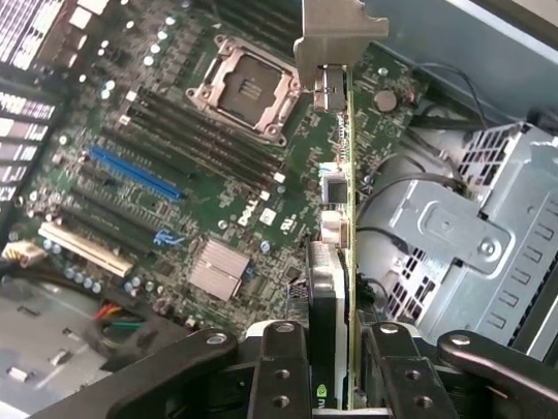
The estimated width of the CPU socket is 8 cm.
The 3D distance between the CPU socket seen at (250, 90) and the motherboard seen at (174, 193) comes to 12 cm.
